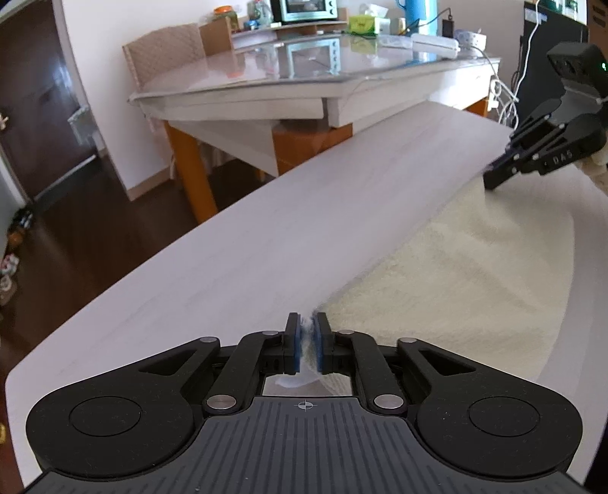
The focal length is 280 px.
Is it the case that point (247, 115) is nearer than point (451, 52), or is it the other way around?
point (247, 115)

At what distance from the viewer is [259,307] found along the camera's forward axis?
0.645 feet

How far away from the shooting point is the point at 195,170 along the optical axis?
89.6cm

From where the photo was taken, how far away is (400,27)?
77.6 cm

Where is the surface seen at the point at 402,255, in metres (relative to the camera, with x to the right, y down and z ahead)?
(0.076, 0.003, 0.212)

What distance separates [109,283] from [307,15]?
1872 millimetres

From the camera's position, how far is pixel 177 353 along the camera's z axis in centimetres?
8.4

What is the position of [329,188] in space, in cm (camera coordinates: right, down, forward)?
(2.6, -6.5, 28.8)

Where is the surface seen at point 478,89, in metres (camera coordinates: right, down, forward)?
(0.539, -0.501, 0.653)

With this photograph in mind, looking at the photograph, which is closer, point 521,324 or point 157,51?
point 521,324

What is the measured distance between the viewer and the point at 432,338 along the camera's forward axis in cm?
15.9

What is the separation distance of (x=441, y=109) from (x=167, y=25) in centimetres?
155.2

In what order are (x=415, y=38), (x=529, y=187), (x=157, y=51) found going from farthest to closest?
(x=157, y=51), (x=415, y=38), (x=529, y=187)

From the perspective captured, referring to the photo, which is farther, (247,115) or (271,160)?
(271,160)

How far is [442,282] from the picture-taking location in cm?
18.7

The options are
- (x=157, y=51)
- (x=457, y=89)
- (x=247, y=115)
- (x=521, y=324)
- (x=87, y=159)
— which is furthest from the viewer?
(x=87, y=159)

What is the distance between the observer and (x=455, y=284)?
0.183 m

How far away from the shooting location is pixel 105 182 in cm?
185.7

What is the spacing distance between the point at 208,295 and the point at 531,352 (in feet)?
0.785

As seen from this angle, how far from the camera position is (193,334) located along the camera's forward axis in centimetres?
18.5

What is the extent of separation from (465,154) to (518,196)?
10.4 cm

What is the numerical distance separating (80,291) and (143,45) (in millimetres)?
1268

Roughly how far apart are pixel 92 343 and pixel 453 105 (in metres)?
0.809
